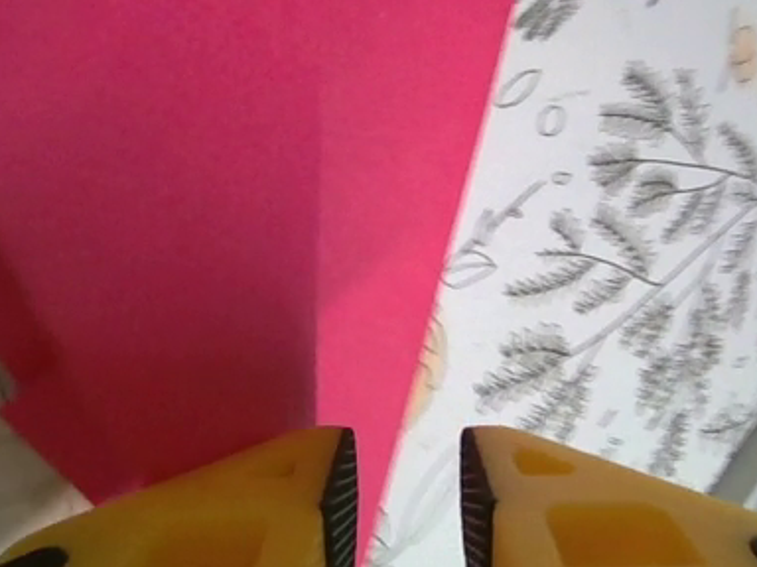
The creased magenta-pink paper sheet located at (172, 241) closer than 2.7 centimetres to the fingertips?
no

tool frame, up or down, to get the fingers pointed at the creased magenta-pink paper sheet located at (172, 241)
up

